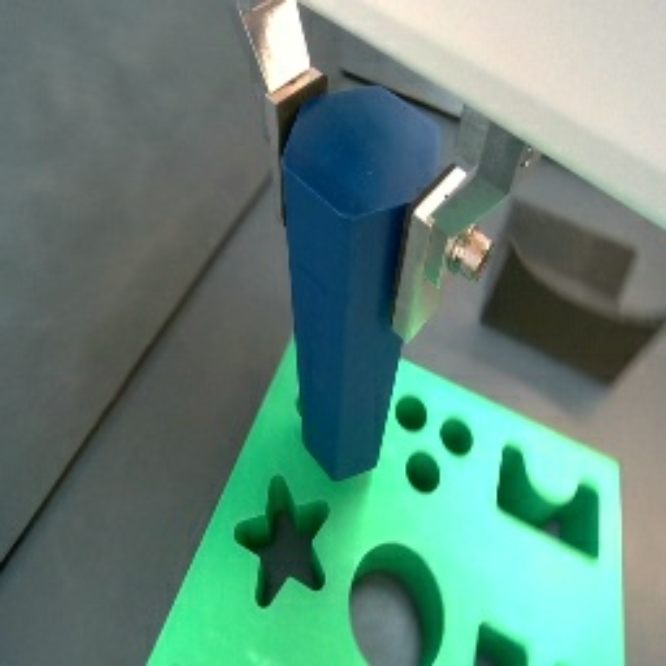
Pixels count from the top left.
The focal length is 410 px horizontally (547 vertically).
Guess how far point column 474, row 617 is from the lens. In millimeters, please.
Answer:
Approx. 219 millimeters.
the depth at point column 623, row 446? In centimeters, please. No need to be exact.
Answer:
Approx. 32 centimeters.
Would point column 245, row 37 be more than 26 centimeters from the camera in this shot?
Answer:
No.
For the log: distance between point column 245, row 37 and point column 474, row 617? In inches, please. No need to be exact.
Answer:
Approx. 9 inches.
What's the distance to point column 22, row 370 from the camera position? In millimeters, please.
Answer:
Approx. 267 millimeters.
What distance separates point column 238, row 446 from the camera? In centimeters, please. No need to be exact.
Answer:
Approx. 31 centimeters.
